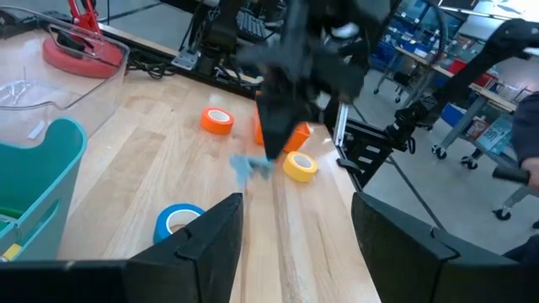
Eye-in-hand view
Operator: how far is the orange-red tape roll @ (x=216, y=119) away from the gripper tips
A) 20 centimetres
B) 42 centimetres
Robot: B
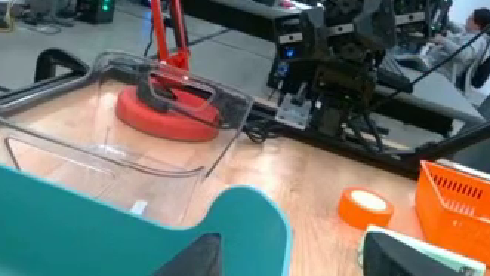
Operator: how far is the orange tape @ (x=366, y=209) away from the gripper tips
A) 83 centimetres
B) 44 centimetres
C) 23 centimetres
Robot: B
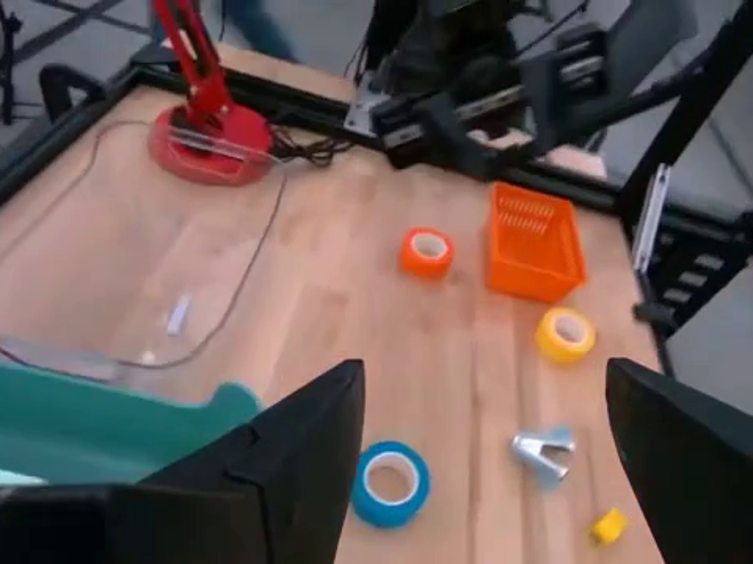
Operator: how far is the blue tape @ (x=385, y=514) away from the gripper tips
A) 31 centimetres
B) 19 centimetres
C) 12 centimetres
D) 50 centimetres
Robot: A
